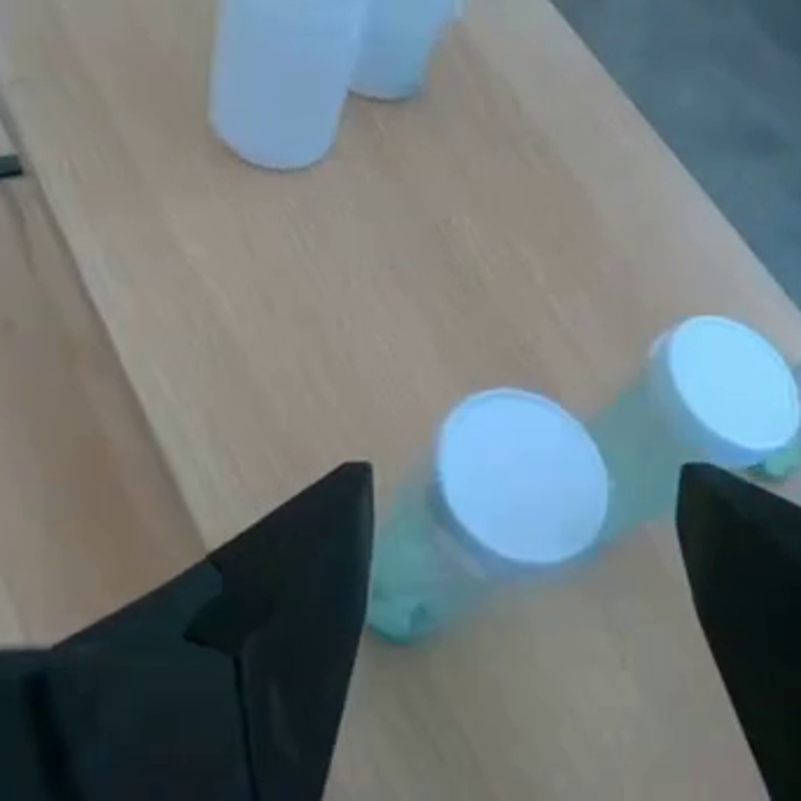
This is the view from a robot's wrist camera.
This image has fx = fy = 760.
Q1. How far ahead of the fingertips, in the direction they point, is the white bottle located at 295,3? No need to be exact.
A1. 8 cm

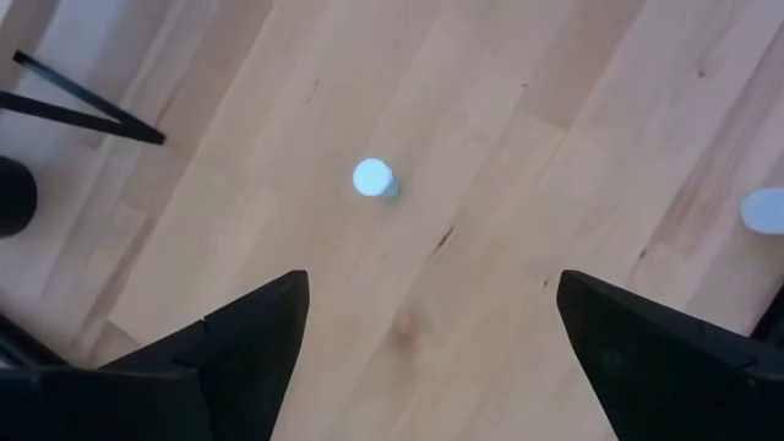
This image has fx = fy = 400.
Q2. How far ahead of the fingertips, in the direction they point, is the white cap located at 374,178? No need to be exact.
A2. 18 cm

